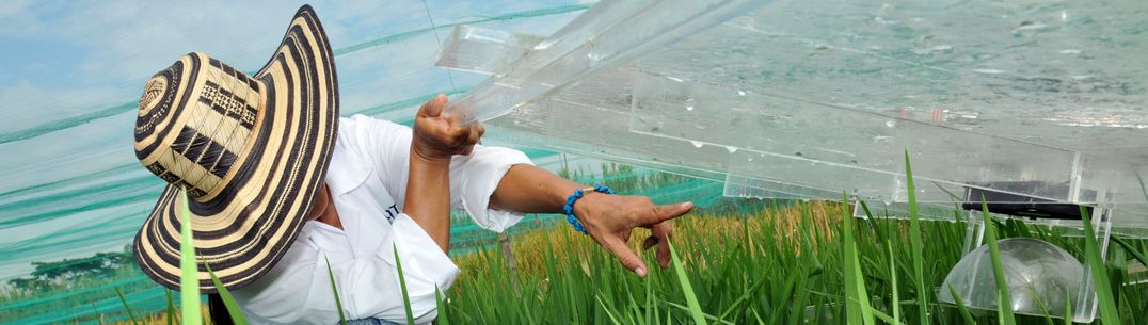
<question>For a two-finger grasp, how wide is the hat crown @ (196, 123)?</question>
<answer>0.6 ft</answer>
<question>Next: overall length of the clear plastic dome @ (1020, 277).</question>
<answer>0.5 ft</answer>
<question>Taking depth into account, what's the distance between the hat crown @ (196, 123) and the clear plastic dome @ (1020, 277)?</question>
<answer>3.7 ft</answer>
